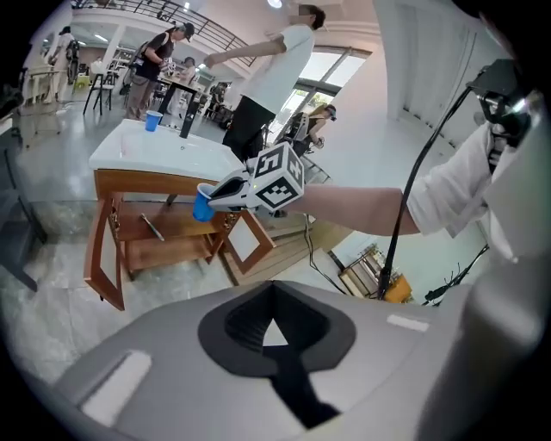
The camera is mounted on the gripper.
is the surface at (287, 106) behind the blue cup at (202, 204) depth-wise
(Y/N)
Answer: Y
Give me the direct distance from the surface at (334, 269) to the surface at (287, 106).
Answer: Approximately 430.3cm.
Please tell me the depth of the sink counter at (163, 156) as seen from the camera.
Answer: Looks like 31.4cm.
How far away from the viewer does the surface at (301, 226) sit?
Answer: Roughly 196.4cm.
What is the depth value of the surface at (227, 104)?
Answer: About 360.8cm.
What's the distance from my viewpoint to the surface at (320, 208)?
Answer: About 25.2cm from the camera.
